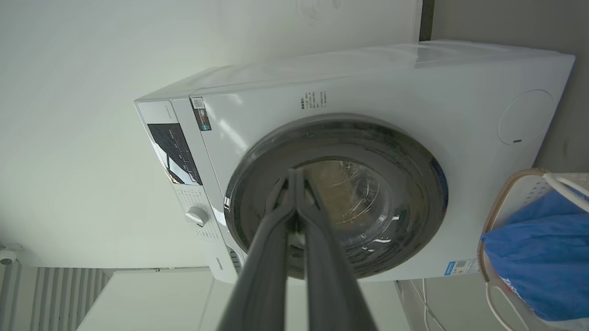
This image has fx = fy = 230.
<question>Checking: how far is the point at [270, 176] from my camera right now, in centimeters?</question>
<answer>That's 46.0 centimeters.</answer>
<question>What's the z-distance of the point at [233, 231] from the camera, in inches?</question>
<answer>I'd estimate 20.6 inches.</answer>
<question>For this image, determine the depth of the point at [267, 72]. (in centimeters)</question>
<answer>Somewhere near 51.9 centimeters.</answer>
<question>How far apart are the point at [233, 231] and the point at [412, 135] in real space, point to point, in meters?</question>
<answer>~0.433 meters</answer>
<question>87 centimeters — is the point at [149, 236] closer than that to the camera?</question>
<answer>no</answer>
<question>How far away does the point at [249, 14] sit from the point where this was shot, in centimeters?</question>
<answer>Looks like 84.4 centimeters.</answer>
